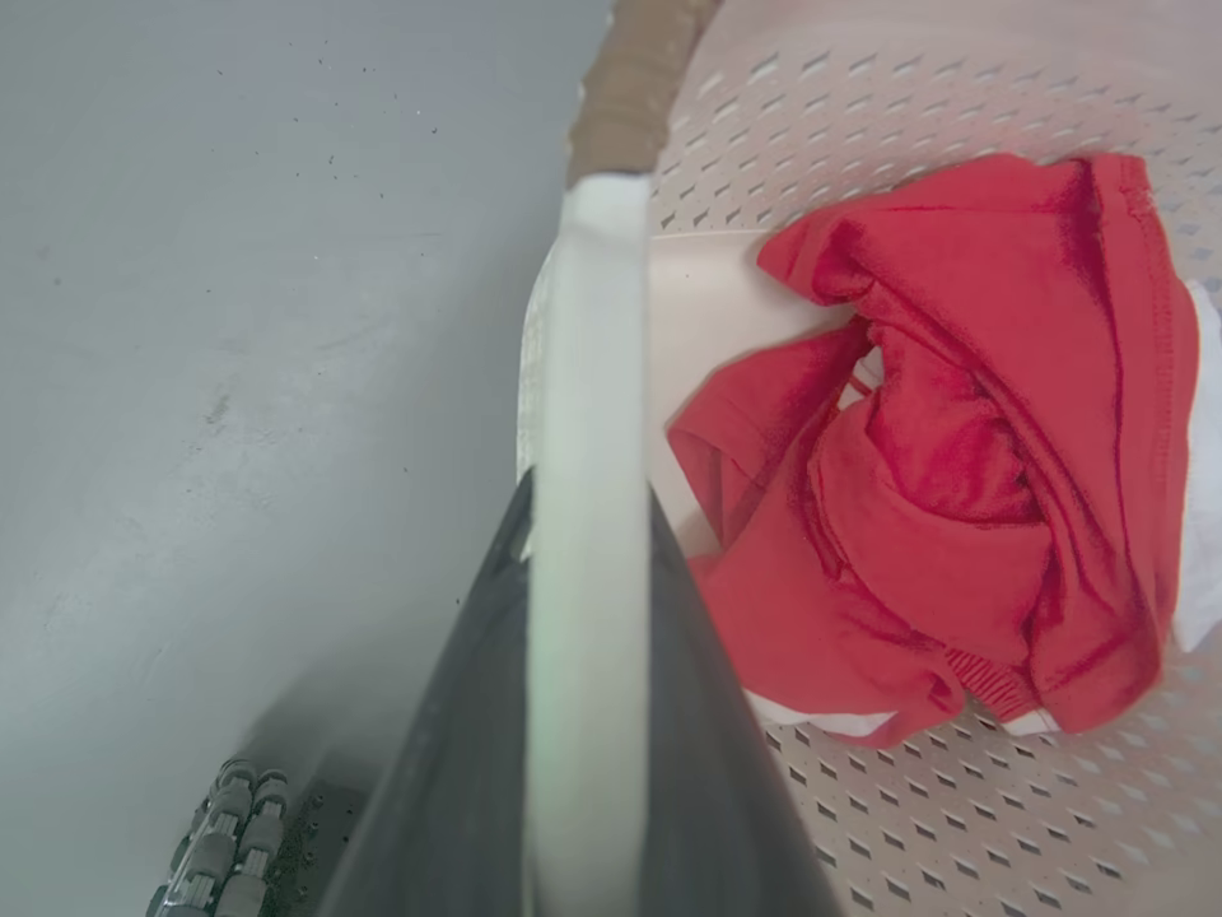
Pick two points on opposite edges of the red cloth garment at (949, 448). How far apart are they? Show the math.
True size ≈ 17.9 cm
Endpoints: (682, 466), (1185, 433)
Size in the image = √((1185 - 682)² + (466 - 433)²) = 504 px
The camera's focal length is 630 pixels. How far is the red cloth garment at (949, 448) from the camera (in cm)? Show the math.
Depth = focal length · true size / size in the image = 630 · 17.9 / 504 = 22.4 cm
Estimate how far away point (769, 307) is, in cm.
25.5
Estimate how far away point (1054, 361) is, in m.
0.212
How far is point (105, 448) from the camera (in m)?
0.244
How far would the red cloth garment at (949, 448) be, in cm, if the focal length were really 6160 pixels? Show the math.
Depth = focal length · true size / size in the image = 6160 · 17.9 / 504 = 218.8 cm
